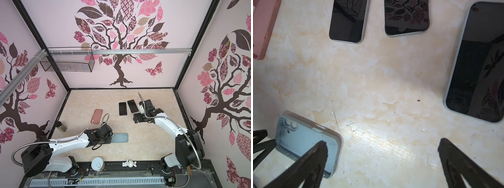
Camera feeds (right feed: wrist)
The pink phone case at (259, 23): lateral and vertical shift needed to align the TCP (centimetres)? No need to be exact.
Left 29 centimeters and up 8 centimeters.
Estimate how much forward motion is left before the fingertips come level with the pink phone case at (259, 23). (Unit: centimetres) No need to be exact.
25 centimeters.
